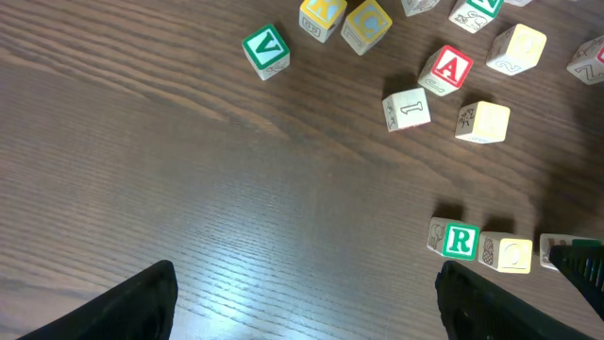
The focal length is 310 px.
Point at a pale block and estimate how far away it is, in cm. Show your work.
Pixel: (504, 249)
Opposite edges: (503, 272), (506, 233)
Size in the image = sqrt((506 - 503)**2 + (272 - 233)**2) = 39 px
Actual size ~ 3.4 cm
Depth = focal length * actual size / size in the image = 310 * 3.4 / 39 = 27.0 cm
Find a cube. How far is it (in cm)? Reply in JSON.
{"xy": [483, 121], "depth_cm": 26.3}
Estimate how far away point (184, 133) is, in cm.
28.1
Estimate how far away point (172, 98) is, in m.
0.280
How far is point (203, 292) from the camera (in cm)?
28.3
